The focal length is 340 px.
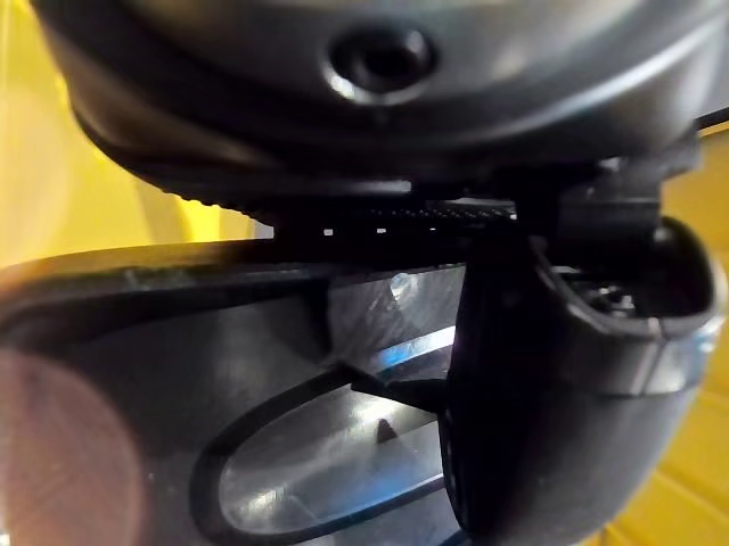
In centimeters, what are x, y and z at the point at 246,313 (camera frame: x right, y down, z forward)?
(-3.0, 0.5, 7.7)

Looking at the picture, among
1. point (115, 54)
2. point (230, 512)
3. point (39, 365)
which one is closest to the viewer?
point (115, 54)

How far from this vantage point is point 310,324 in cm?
8.4

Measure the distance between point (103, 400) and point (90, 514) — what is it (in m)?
0.03

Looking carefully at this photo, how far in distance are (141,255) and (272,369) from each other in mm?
38

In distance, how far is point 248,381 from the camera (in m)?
0.08

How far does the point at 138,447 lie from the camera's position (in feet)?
0.26

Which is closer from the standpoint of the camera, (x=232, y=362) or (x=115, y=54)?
(x=115, y=54)

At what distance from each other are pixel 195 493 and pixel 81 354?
0.156 feet

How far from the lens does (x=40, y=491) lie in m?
0.07

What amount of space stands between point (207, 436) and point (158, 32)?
8.2 cm

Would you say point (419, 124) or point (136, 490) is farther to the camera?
point (136, 490)

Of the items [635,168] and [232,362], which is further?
[232,362]

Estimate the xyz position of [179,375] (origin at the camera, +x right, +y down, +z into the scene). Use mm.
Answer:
(-45, 19, 76)

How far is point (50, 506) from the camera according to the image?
0.07 m

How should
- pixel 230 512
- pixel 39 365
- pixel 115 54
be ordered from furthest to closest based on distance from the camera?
pixel 230 512, pixel 39 365, pixel 115 54

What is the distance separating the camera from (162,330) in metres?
0.07

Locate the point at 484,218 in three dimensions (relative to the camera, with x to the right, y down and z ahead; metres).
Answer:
(0.024, -0.017, 0.079)

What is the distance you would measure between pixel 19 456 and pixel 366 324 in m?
0.08

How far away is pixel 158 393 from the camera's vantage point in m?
0.08

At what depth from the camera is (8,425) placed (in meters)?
0.07

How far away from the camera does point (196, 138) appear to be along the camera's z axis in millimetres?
50
